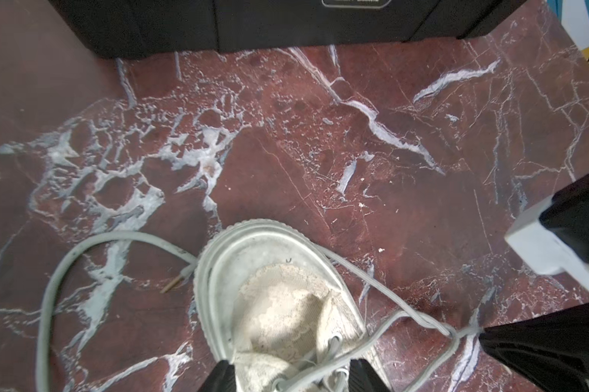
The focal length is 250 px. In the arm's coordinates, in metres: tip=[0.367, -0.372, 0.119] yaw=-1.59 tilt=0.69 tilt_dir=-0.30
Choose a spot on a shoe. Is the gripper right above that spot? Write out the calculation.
Shoe: at (274, 275)
Spot straight below the gripper: (267, 333)
Error right in the image: about 0.001 m
Error up in the image: about 0.034 m
Image right, in the arm's axes = (cos(yaw), sin(yaw)) = (cos(-1.59), sin(-1.59)) = (-0.019, -1.000)
Image up, in the arm's axes = (-sin(yaw), cos(yaw)) = (1.000, -0.019)
Move = error right * image right + error up * image up = 0.001 * (-0.019, -1.000) + 0.034 * (1.000, -0.019) = (0.034, -0.002) m
Target = tip + move = (0.367, -0.372) + (0.034, -0.002) = (0.401, -0.374) m
Length of the move = sqrt(0.034^2 + (-0.002)^2) = 0.034 m
Lined up (within 0.02 m)? 0.034 >= 0.02, so no
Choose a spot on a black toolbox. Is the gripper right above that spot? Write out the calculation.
Black toolbox: at (243, 23)
Spot straight below the gripper: (267, 333)
Error right in the image: about -0.022 m
Error up in the image: about 0.209 m
Image right, in the arm's axes = (cos(yaw), sin(yaw)) = (cos(-1.59), sin(-1.59)) = (-0.019, -1.000)
Image up, in the arm's axes = (-sin(yaw), cos(yaw)) = (1.000, -0.019)
Move = error right * image right + error up * image up = -0.022 * (-0.019, -1.000) + 0.209 * (1.000, -0.019) = (0.209, 0.018) m
Target = tip + move = (0.367, -0.372) + (0.209, 0.018) = (0.576, -0.354) m
Length of the move = sqrt(0.209^2 + 0.018^2) = 0.210 m
Lined up (within 0.02 m)? 0.210 >= 0.02, so no
